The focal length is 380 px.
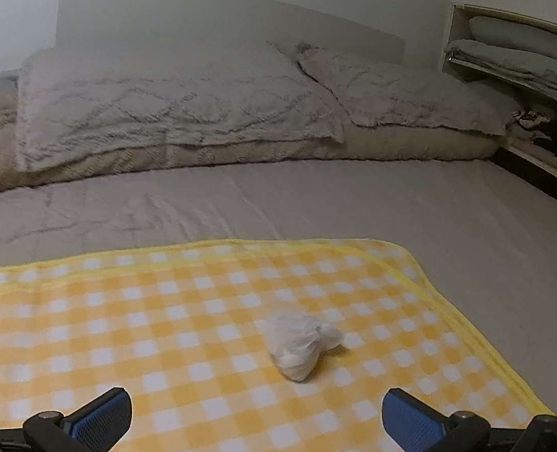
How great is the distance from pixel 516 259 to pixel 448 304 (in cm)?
28.0

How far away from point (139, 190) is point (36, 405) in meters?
0.42

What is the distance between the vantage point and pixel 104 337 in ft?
0.99

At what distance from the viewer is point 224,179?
2.247ft

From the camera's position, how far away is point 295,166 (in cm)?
80.6

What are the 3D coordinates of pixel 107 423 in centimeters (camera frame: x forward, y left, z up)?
(10.2, 5.6, -6.2)

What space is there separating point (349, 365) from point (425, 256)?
28.4 cm

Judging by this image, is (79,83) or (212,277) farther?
(79,83)

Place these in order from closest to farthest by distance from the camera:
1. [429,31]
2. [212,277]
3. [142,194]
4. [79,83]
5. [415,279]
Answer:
1. [212,277]
2. [415,279]
3. [142,194]
4. [79,83]
5. [429,31]

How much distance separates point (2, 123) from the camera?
0.58 meters

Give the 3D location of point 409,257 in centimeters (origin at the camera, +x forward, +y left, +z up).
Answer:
(51.0, -18.3, -3.8)

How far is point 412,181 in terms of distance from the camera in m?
0.86

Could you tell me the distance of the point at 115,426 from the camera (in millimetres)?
108

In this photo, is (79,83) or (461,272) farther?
(79,83)

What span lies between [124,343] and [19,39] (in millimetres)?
934

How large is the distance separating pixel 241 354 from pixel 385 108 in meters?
0.83

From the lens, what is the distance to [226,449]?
8.91 inches

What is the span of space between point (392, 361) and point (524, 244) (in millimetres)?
525

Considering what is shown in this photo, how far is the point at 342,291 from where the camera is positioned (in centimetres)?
42.6

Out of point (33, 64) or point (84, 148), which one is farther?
point (33, 64)

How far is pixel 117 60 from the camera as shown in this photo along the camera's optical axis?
730 mm

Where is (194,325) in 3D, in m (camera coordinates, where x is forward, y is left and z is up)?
(0.335, 0.077, -0.091)

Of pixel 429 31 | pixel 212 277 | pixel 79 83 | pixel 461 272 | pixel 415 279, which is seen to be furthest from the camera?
pixel 429 31
